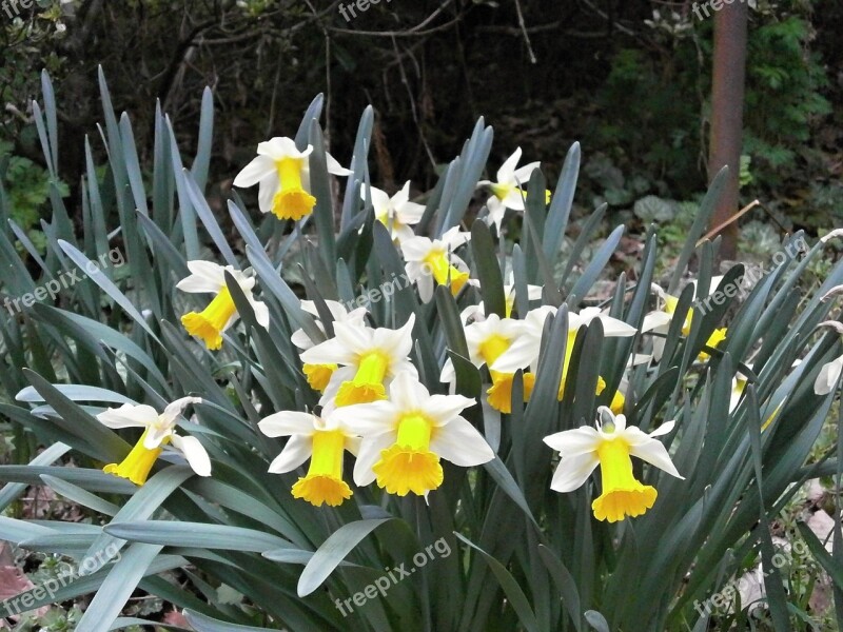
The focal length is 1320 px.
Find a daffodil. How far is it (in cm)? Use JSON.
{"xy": [412, 438], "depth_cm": 80.5}
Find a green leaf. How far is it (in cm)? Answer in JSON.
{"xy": [194, 534], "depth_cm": 80.7}
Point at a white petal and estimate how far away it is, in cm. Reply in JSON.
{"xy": [461, 443], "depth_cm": 82.4}
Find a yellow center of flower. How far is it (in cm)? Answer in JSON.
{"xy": [620, 485], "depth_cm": 81.4}
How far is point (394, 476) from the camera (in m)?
0.808
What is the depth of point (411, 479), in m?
0.808
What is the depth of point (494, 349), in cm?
88.7
